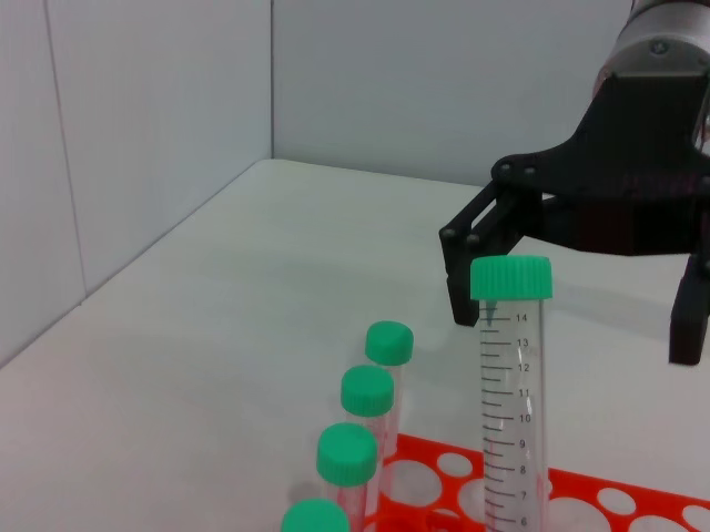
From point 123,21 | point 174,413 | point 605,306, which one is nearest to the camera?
point 174,413

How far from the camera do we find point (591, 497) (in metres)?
0.303

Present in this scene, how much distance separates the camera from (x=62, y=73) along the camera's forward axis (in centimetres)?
44.1

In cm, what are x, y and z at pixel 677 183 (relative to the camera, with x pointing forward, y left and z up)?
(25.0, -12.1, 3.1)

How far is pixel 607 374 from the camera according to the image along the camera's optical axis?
48.0 cm

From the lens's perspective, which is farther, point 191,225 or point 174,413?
point 191,225

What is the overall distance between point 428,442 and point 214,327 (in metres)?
0.220

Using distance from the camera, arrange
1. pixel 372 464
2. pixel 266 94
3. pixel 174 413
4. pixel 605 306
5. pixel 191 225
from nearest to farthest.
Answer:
pixel 372 464 → pixel 174 413 → pixel 605 306 → pixel 191 225 → pixel 266 94

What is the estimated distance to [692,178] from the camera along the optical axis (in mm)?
248

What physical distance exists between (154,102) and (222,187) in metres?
0.176

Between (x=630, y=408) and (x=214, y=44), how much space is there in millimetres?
472

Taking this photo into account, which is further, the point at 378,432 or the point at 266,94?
the point at 266,94

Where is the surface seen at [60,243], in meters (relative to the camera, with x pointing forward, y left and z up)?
(0.475, 0.200, 0.018)

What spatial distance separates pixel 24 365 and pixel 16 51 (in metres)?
0.195

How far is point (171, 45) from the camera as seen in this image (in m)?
0.564

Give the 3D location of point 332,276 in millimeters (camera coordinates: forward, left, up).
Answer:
(575, 13, -6)

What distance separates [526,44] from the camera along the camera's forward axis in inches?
28.00

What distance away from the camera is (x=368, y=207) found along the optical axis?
712 millimetres

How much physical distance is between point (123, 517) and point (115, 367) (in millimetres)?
126

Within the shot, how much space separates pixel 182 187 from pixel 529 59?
38.4 cm

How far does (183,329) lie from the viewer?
48.9 cm

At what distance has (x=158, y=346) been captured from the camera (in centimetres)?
46.9

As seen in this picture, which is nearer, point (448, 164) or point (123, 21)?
point (123, 21)
